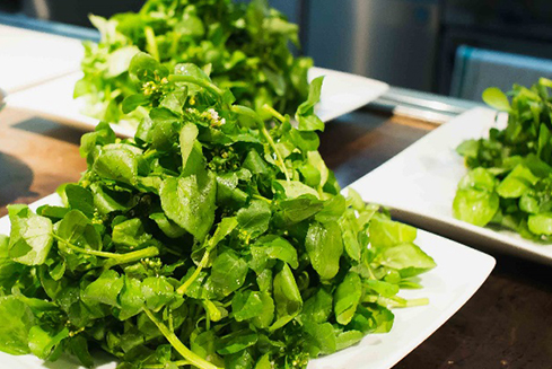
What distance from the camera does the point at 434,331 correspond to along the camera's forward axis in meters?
0.79

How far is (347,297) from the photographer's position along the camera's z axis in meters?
0.70

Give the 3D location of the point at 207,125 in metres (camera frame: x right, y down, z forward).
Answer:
(-0.05, -0.05, 0.69)

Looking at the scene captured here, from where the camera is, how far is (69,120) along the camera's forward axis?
123 cm

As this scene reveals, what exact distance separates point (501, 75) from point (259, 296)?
7.61 feet

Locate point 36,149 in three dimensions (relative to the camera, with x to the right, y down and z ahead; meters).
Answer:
(-0.33, -0.05, 1.23)

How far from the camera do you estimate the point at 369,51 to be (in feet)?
10.3

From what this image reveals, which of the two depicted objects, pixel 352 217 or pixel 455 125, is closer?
pixel 352 217

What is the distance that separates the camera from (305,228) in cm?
70

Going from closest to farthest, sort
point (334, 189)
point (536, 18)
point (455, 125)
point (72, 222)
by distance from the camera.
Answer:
point (72, 222)
point (334, 189)
point (455, 125)
point (536, 18)

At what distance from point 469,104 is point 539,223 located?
529mm

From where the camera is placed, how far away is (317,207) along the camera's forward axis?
67cm

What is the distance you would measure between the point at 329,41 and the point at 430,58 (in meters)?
0.39

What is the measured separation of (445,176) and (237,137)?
0.46m

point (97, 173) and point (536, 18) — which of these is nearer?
point (97, 173)

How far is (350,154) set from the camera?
4.06 feet

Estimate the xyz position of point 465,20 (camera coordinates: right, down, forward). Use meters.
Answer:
(0.60, -0.52, 2.91)

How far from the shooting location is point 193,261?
67cm

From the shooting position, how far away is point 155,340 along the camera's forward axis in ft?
2.27

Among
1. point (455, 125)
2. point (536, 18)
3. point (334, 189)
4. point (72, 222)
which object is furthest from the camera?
point (536, 18)

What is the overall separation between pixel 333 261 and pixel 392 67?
250 centimetres

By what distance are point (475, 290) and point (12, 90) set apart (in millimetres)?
844

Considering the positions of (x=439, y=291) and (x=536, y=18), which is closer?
(x=439, y=291)
